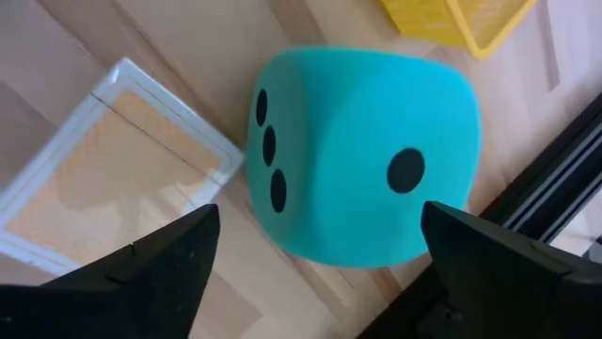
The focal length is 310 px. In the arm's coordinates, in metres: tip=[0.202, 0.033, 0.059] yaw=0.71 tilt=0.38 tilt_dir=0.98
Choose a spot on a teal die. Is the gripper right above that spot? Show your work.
Teal die: pixel (362, 154)
Spot straight below the gripper: (329, 219)
Gap right in the picture: about 0.010 m
Gap up in the picture: about 0.023 m
Picture right, in the arm's axes = (cos(yaw), sin(yaw)) = (cos(0.71), sin(0.71)) = (0.758, 0.652)
Picture up, in the arm's axes = (-sin(yaw), cos(yaw)) = (-0.652, 0.758)
Move = gap right * picture right + gap up * picture up = 0.010 * (0.758, 0.652) + 0.023 * (-0.652, 0.758) = (-0.007, 0.024) m
Target = tip + move = (0.202, 0.033) + (-0.007, 0.024) = (0.195, 0.057) m
Length of the move = sqrt((-0.007)^2 + 0.024^2) = 0.025 m
Lined up (within 0.02 m)? 0.025 >= 0.02, so no
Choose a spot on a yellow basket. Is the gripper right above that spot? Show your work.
Yellow basket: pixel (462, 19)
Spot straight below the gripper: (329, 219)
Gap right in the picture: about 0.072 m
Gap up in the picture: about 0.074 m
Picture right, in the arm's axes = (cos(yaw), sin(yaw)) = (cos(0.71), sin(0.71)) = (0.758, 0.652)
Picture up, in the arm's axes = (-sin(yaw), cos(yaw)) = (-0.652, 0.758)
Move = gap right * picture right + gap up * picture up = 0.072 * (0.758, 0.652) + 0.074 * (-0.652, 0.758) = (0.006, 0.103) m
Target = tip + move = (0.202, 0.033) + (0.006, 0.103) = (0.208, 0.136) m
Length of the move = sqrt(0.006^2 + 0.103^2) = 0.103 m
Lined up (within 0.02 m)? 0.103 >= 0.02, so no
